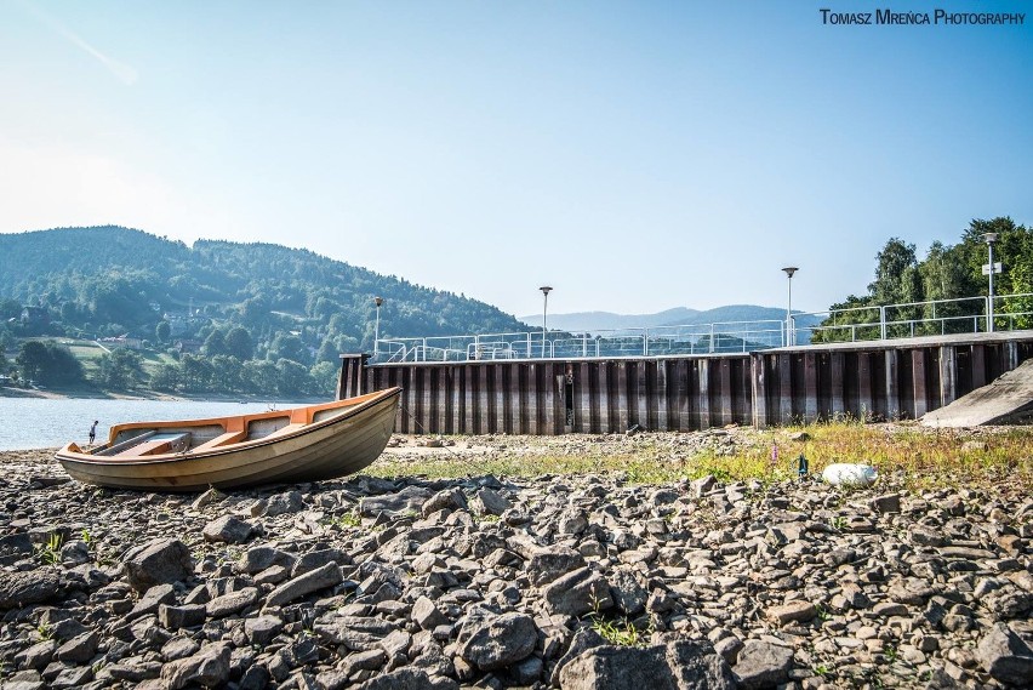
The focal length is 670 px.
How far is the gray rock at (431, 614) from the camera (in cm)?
573.4
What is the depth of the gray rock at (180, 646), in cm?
571.5
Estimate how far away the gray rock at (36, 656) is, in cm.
589.8
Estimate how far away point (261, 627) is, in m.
5.855
